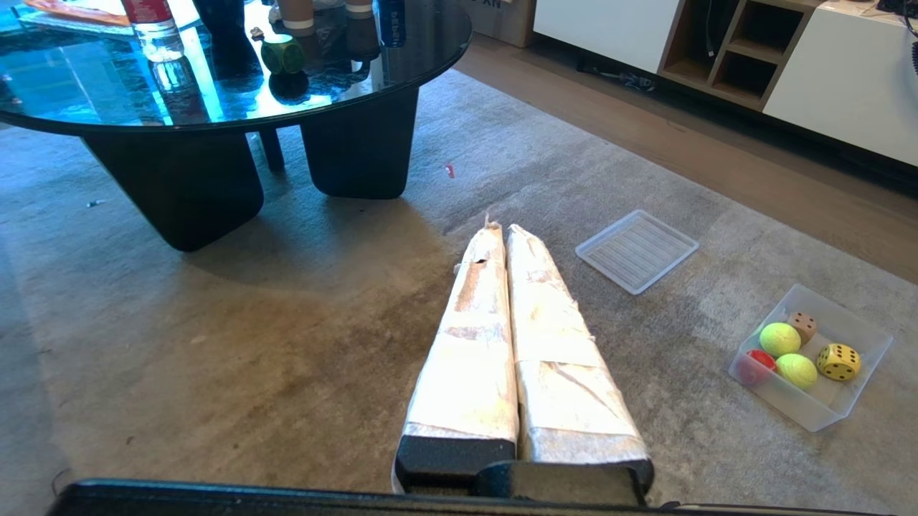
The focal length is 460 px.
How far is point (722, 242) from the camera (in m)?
1.17
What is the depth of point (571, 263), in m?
1.09
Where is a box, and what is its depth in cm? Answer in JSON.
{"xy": [820, 405], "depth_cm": 76.3}
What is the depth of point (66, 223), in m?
1.14
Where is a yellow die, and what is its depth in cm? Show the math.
Position in the image: (840, 359)
Edges: (833, 379), (844, 345)
Size in the image = sqrt((844 - 833)**2 + (379 - 345)**2) = 36 px
Actual size ~ 6.8 cm
Distance = focal length * actual size / size in the image = 460 * 6.8 / 36 = 86.9 cm
